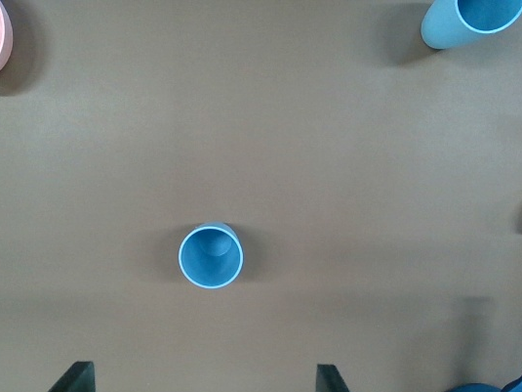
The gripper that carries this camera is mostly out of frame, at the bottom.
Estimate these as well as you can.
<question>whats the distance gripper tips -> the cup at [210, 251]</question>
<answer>roughly 15.9 inches</answer>
